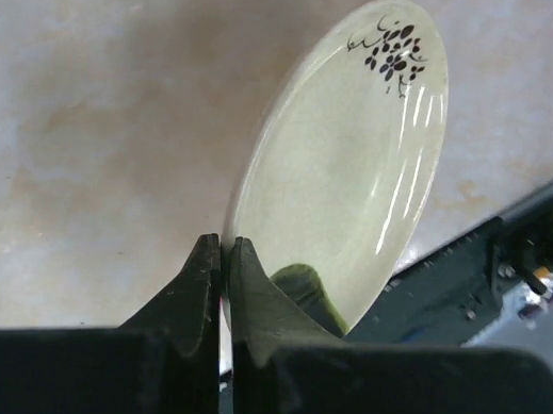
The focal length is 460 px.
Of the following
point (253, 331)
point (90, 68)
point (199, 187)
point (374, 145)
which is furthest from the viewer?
point (199, 187)

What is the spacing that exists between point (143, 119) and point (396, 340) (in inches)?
11.11

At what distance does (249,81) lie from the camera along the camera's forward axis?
0.776ft

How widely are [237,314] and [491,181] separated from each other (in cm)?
38.2

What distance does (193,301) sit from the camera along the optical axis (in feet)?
0.294

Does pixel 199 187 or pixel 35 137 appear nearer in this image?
pixel 35 137

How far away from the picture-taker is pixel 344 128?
193 mm

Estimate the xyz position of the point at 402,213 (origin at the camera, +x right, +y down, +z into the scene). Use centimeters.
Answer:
(6.3, 0.3, 24.4)

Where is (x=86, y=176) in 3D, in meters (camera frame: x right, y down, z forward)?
(-0.086, -0.014, 0.201)

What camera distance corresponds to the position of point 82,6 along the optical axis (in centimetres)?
17.8

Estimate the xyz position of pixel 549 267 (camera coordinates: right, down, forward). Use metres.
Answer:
(0.264, 0.059, 0.480)

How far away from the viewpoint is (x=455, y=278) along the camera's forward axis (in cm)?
42.1

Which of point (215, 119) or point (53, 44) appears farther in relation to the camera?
point (215, 119)

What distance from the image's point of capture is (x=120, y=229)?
0.219m

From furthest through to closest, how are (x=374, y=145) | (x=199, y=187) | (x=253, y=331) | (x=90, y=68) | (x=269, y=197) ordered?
(x=199, y=187)
(x=374, y=145)
(x=90, y=68)
(x=269, y=197)
(x=253, y=331)

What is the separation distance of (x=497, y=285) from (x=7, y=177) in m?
0.432

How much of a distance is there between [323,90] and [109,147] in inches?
3.93

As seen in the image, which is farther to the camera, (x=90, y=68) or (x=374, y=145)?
(x=374, y=145)

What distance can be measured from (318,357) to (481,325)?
0.484 m

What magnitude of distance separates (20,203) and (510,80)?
371 millimetres

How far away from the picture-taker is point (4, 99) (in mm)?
171

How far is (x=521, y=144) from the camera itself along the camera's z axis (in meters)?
0.426

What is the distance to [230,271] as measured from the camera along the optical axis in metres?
0.112
